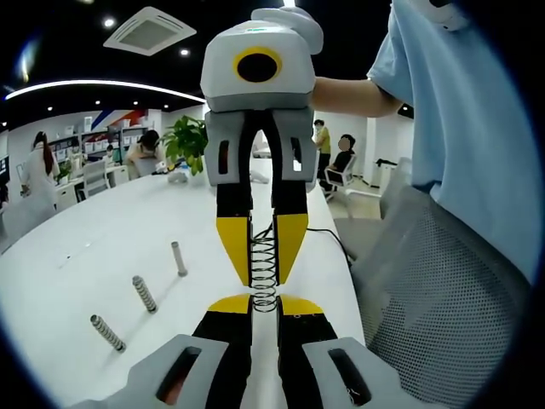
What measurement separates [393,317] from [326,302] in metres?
0.098

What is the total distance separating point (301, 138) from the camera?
0.391 ft

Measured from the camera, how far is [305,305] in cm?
8.5

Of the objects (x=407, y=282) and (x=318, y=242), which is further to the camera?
(x=318, y=242)

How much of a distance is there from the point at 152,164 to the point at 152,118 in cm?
551.5

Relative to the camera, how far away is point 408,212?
0.649ft

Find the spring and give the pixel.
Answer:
(265, 260)

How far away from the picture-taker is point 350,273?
0.864ft

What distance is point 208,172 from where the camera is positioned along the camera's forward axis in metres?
0.116

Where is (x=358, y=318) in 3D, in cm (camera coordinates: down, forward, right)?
(13.5, 17.8, 11.5)

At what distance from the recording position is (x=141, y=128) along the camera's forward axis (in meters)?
4.233

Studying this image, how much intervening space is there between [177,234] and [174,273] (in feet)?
0.448

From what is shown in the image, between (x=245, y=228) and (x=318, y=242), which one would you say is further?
(x=318, y=242)

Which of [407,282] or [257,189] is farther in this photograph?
[257,189]

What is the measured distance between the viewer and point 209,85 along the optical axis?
0.291ft

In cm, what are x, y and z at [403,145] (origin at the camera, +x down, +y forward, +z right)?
(-165.7, 331.1, 335.6)

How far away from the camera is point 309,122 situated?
120 mm
